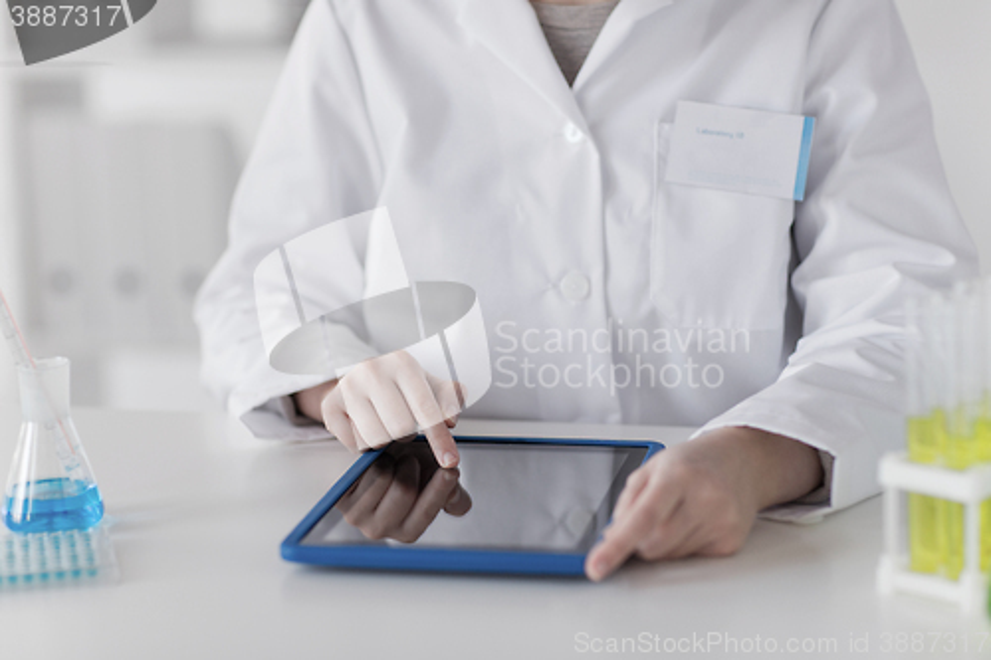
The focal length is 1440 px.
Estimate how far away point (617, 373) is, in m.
1.336
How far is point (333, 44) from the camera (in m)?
1.350
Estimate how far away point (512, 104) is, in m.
1.296
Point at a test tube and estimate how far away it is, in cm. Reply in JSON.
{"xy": [920, 442], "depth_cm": 81.1}
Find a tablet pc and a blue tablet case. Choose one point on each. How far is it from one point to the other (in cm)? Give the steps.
Tablet pc: pixel (468, 508), depth ≈ 94.3 cm
Blue tablet case: pixel (437, 555), depth ≈ 86.9 cm
Gap in the image plane ≈ 2.6 cm
Depth gap = 94.3 - 86.9 = 7.4 cm
Total distance = √(gap in the image plane² + depth gap²) = √(2.6² + 7.4²) = 7.8 cm
